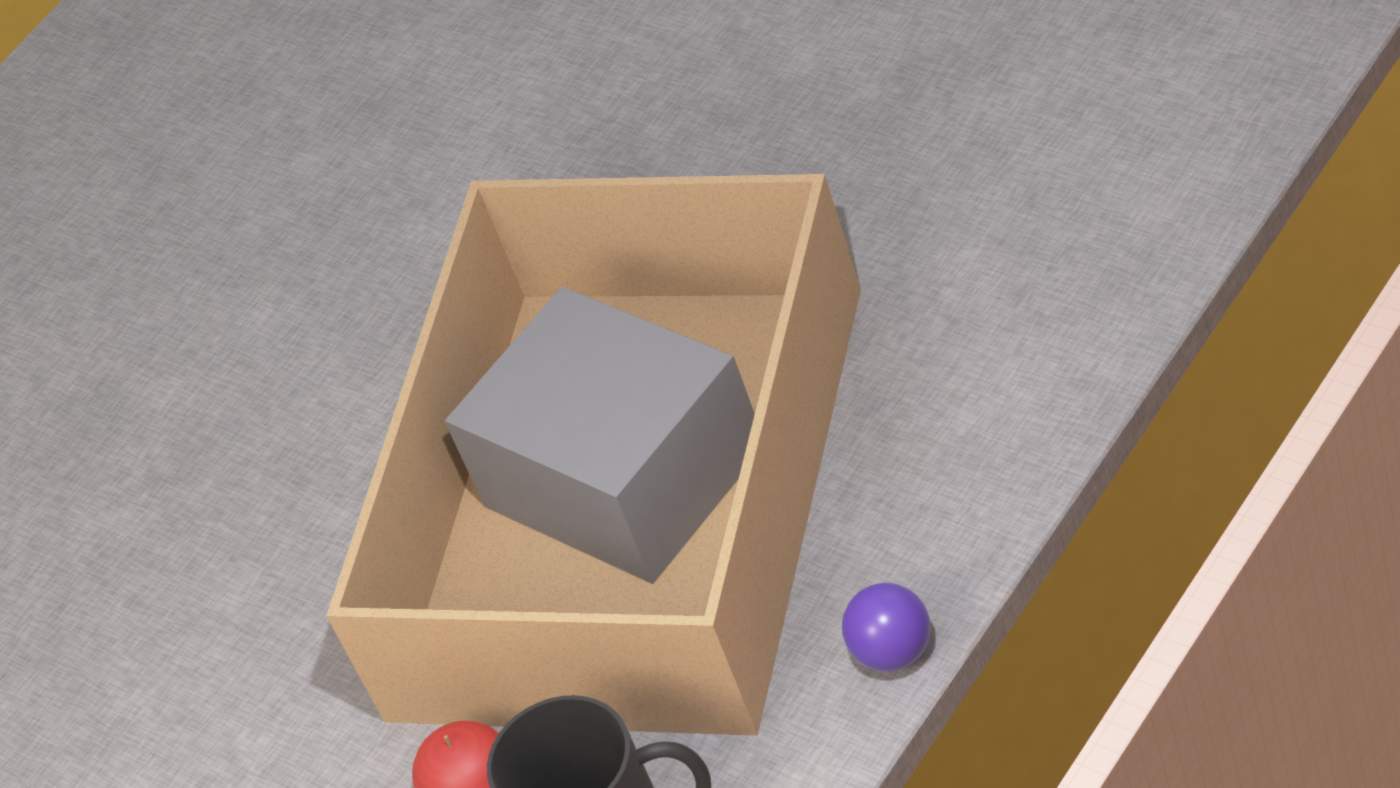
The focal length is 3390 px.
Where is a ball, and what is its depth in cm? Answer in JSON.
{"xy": [886, 627], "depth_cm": 213.9}
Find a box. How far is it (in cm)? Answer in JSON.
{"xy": [606, 432], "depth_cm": 223.8}
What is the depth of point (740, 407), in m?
2.283
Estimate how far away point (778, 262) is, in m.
2.386
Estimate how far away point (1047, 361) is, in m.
2.316
